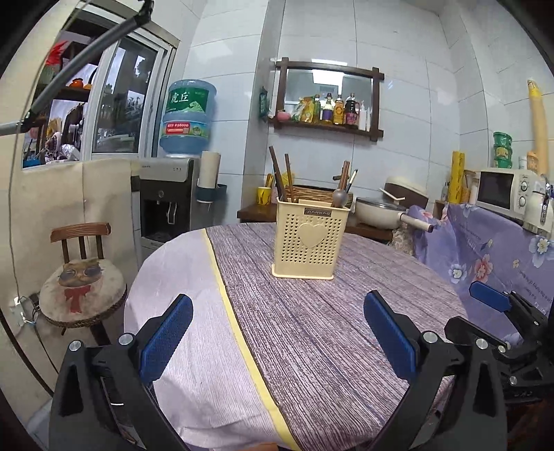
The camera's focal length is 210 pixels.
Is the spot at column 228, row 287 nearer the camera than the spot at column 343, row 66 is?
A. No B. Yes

B

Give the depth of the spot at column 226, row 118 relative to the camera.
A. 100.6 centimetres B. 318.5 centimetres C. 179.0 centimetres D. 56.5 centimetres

A

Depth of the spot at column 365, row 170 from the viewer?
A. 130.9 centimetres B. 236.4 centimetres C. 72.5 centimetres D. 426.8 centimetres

A

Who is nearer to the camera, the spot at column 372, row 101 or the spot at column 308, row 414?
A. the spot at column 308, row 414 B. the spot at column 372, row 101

A

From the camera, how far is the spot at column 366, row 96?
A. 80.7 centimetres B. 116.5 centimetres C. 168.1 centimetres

B

